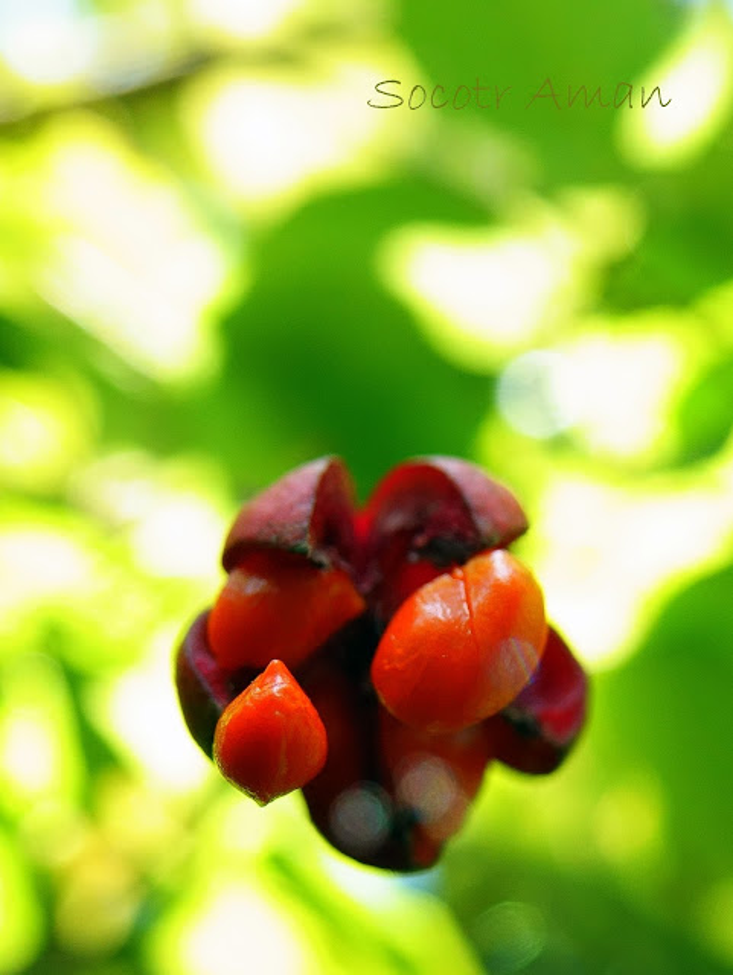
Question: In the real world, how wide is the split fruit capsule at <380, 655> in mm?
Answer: 15 mm

